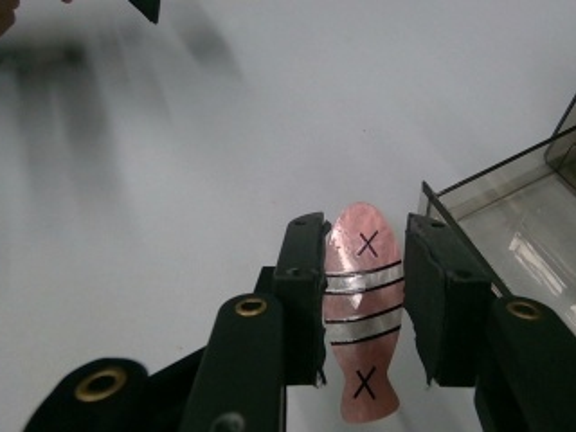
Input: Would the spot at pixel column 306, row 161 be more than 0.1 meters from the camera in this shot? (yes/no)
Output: Yes.
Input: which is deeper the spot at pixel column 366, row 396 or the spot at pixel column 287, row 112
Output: spot at pixel column 287, row 112
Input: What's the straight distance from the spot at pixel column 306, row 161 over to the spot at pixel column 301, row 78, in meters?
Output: 0.062
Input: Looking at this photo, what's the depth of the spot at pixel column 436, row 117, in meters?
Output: 0.188
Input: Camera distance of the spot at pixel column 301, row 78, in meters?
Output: 0.221
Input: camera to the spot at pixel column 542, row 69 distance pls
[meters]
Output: 0.194
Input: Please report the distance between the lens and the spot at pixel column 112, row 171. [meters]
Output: 0.203
